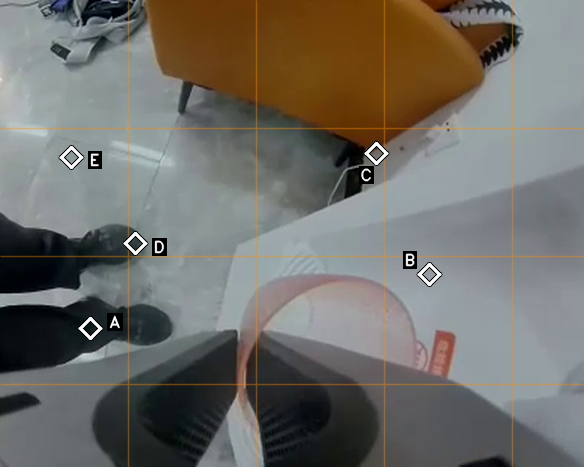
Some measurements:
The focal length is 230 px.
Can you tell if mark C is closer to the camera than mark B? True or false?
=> False.
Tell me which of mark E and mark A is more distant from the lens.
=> Mark E.
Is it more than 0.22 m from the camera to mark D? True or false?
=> True.
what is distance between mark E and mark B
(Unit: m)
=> About 0.864 m.
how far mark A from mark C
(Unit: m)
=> About 0.878 m.
